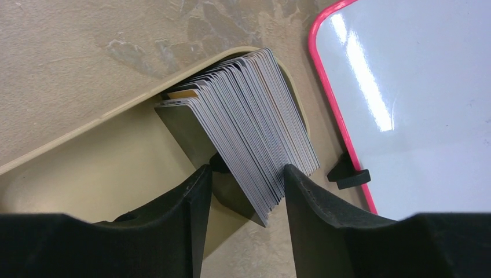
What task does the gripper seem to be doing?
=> Gripping a stack of thin, flat pieces
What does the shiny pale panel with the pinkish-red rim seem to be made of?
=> It looks like it's made of smooth, glossy plastic.
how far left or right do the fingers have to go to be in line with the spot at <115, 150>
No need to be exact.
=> left 3 in
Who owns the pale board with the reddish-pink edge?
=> The photo can't show who owns it.
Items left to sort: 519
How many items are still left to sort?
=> 519 items
